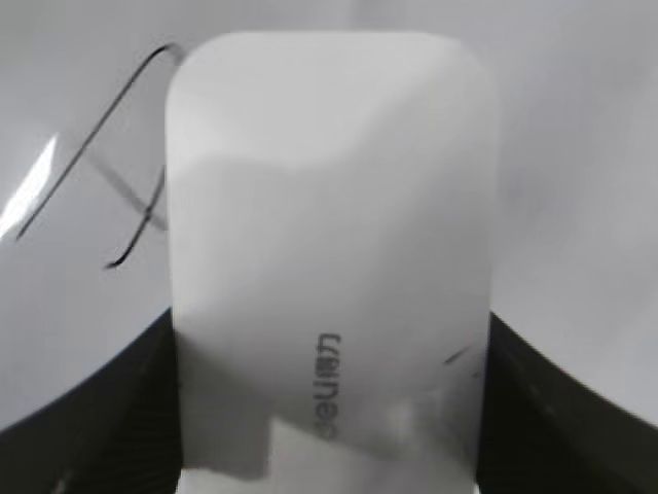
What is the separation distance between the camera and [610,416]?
0.240ft

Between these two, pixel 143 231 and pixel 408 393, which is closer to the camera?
pixel 408 393

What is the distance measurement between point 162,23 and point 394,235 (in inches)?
7.59

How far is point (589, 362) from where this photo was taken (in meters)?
0.246

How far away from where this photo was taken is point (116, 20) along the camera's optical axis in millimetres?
235

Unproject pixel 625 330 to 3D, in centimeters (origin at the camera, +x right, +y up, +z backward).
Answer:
(14.1, -4.9, -24.4)

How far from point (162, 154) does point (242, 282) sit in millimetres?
162

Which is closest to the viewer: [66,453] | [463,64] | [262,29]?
[66,453]

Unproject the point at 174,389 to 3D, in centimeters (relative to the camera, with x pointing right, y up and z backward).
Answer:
(-3.0, -3.1, -9.8)

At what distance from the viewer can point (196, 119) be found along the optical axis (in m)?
0.093

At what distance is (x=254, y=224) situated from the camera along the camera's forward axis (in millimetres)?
94

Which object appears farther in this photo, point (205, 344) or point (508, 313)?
point (508, 313)

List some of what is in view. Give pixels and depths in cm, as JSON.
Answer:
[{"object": "eraser", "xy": [329, 206], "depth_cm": 9.3}]

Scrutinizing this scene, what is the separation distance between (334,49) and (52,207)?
0.203 meters

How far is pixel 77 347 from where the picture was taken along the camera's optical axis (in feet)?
0.811

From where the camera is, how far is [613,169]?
23.7cm

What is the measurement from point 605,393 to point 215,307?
22.6 cm

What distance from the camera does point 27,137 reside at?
0.240m
